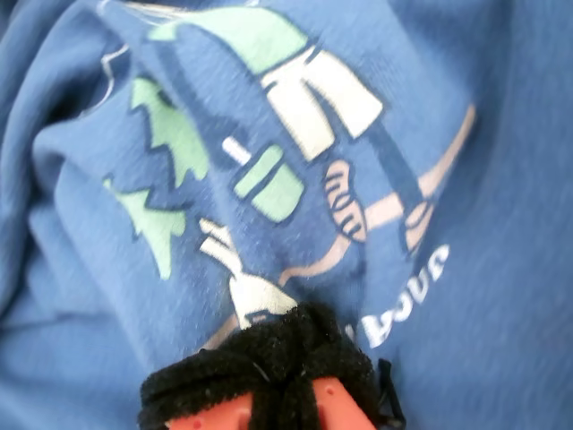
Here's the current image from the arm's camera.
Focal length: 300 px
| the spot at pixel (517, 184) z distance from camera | 4.0 inches |
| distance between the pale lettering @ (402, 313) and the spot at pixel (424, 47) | 3.8 inches |
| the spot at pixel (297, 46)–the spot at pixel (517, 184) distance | 3.5 inches |
